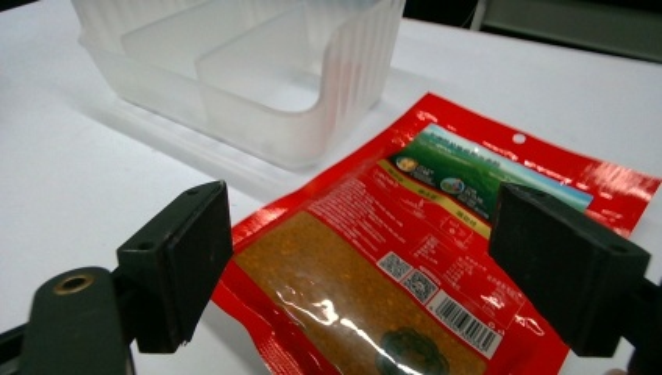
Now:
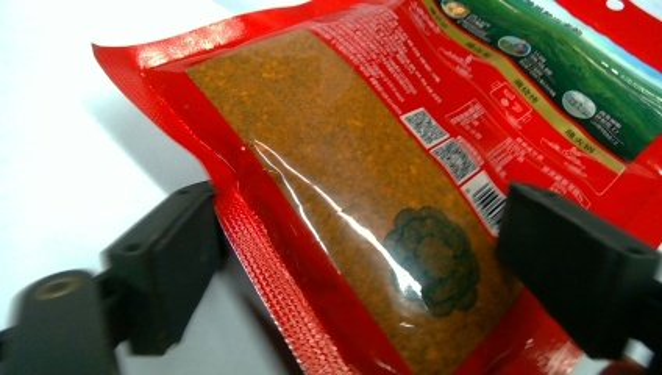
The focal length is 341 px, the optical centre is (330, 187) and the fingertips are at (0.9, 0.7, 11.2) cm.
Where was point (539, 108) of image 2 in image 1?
[478, 229]
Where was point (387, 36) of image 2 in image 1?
[360, 203]
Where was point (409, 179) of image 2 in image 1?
[387, 309]
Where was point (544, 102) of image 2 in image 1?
[481, 224]
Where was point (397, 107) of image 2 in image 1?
[373, 256]
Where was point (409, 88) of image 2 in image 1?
[380, 238]
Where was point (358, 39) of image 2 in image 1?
[340, 211]
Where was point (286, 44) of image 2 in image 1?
[293, 226]
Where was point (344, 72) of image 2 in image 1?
[334, 239]
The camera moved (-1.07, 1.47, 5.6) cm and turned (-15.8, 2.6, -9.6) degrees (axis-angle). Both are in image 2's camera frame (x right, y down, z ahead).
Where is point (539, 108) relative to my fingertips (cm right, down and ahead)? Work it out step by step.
In image 1: (478, 229)
Lens distortion: small
With the camera's turn undone = (478, 229) rotated by (15.8, -2.6, 9.6) degrees = (458, 157)
Disparity in x = 458 - 539 = -81 px
Pixels from centre = 458 - 330 = 128 px
Depth = (focal length * move right - pixels from centre * move ahead) / disparity = (341 * (-1.07) - 128 * 5.6) / (-81) = (-364.87 - 716.8) / (-81) = -1081.67 / (-81) = 13.4 cm
Right of the camera = (x - centre x) * depth / focal length = (539 - 330) * 13.4 / 341 = 8.2 cm
Down from the camera = (y - centre y) * depth / focal length = (108 - 187) * 13.4 / 341 = -3.1 cm
Offset = (right, down, depth) - fingertips = (8.2, -3.1, 13.4) - (0.9, 0.7, 11.2) = (7.3, -3.8, 2.2) cm
Between the fingers? no
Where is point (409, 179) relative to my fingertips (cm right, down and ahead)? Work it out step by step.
In image 1: (387, 309)
Lens distortion: small
With the camera's turn undone = (387, 309) rotated by (15.8, -2.6, 9.6) degrees = (356, 216)
Disparity in x = 356 - 409 = -53 px
Pixels from centre = 356 - 330 = 26 px
Depth = (focal length * move right - pixels from centre * move ahead) / disparity = (341 * (-1.07) - 26 * 5.6) / (-53) = (-364.87 - 145.6) / (-53) = -510.47 / (-53) = 9.6 cm
Right of the camera = (x - centre x) * depth / focal length = (409 - 330) * 9.6 / 341 = 2.2 cm
Down from the camera = (y - centre y) * depth / focal length = (179 - 187) * 9.6 / 341 = -0.2 cm
Offset = (right, down, depth) - fingertips = (2.2, -0.2, 9.6) - (0.9, 0.7, 11.2) = (1.3, -0.9, -1.6) cm
Between the fingers? maybe
